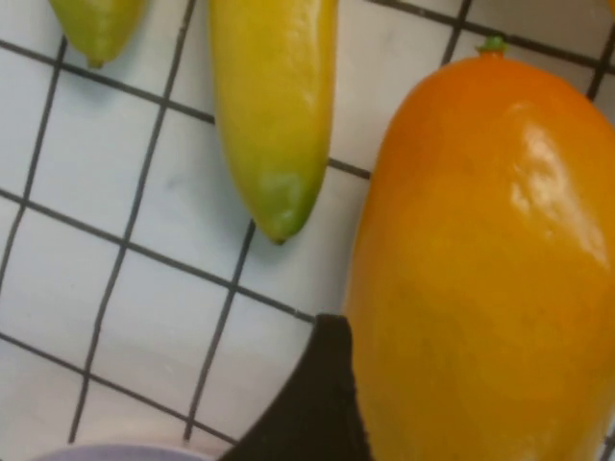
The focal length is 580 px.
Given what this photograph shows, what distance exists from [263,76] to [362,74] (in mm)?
33

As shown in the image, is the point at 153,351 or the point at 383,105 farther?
the point at 153,351

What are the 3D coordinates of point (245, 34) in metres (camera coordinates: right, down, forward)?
(-0.015, -0.053, 0.152)

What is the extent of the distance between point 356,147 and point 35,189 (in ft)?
0.38

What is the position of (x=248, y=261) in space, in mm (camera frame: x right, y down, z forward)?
(-18, 8, 188)

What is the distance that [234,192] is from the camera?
0.19 m

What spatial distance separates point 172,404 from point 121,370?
0.02m

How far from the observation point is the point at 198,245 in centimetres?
19.2

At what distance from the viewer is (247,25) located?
5.97 inches

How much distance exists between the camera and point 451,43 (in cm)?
16.4

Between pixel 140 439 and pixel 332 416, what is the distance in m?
0.14

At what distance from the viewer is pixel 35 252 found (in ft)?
0.68

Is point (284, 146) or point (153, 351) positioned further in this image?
point (153, 351)

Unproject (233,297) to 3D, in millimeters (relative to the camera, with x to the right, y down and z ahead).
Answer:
(-23, 20, 191)

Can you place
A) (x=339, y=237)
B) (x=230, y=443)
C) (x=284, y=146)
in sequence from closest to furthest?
1. (x=284, y=146)
2. (x=339, y=237)
3. (x=230, y=443)

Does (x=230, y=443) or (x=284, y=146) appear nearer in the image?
(x=284, y=146)

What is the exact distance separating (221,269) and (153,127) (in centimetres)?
5.2

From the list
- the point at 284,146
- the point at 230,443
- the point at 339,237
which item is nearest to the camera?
the point at 284,146

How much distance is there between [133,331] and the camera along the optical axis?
20.3 centimetres

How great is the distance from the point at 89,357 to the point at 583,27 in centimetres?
18.7

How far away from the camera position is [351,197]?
0.575ft

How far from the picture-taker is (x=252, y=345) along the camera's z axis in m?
0.19

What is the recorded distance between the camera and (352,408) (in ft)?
0.25
